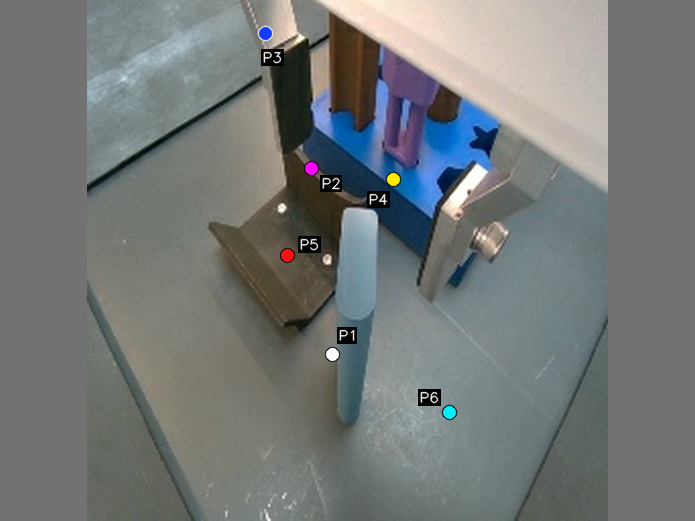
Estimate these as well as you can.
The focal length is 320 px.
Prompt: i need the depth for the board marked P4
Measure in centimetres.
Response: The depth of the board marked P4 is 33.0 centimeters.

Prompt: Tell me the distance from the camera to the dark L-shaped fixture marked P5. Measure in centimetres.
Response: The dark L-shaped fixture marked P5 sits 34.0 centimeters from the camera.

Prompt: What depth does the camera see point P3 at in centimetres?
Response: Point P3 lies at roughly 13.6 centimeters from the camera.

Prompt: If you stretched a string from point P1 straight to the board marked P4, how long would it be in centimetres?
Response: The estimated distance from the board marked P4 to point P1 is 14.7 centimeters.

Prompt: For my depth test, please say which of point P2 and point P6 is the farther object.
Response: Comparing point P6 and point P2, the more distant object is point P2.

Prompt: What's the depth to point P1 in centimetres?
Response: The range from the camera to point P1 is 30.0 centimeters.

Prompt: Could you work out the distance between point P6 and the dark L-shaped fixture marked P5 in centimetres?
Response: distance from point P6 to the dark L-shaped fixture marked P5 is roughly 19.5 centimeters

